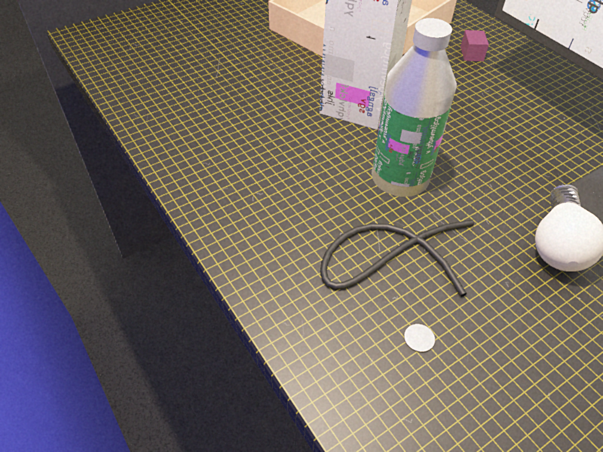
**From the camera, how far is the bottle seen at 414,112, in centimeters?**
47.1 cm.

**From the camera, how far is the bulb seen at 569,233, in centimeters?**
45.7 cm.

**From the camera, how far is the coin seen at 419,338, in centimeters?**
44.5 cm.

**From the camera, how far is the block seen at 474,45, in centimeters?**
70.1 cm.

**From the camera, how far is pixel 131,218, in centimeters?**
122.7 cm.

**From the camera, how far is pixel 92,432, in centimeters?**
65.1 cm.

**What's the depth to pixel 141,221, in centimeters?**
125.1 cm.

